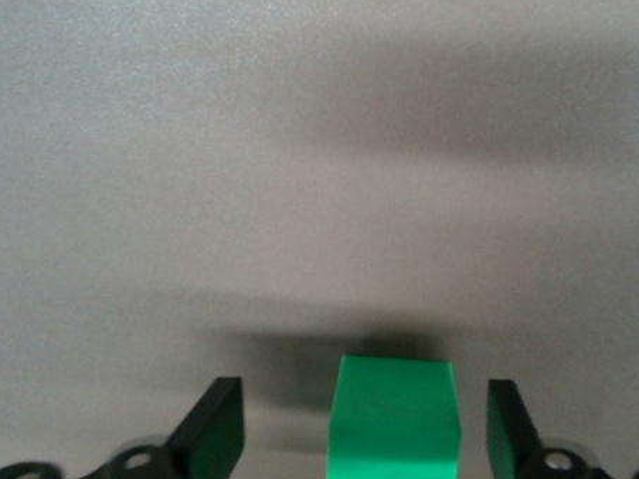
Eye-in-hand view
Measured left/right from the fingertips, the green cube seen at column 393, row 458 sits 0.9 centimeters to the right.
